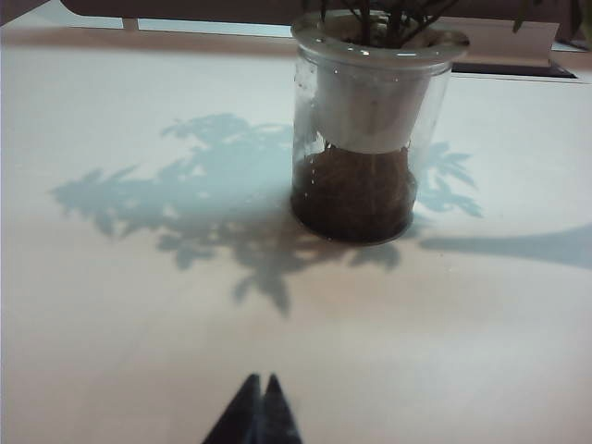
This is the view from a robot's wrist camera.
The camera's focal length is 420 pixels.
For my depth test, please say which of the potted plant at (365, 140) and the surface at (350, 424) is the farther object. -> the potted plant at (365, 140)
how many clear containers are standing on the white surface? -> There is one clear container on the white surface.
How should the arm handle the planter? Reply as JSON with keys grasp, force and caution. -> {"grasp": "around the clear side wall, below the rim", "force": "gentle but firm", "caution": "keep it upright and avoid the stems and leaves"}
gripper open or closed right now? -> Looks closed, tips together
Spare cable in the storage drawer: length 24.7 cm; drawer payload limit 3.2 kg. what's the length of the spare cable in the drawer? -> 24.7 cm
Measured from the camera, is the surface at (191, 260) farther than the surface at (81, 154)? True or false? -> false
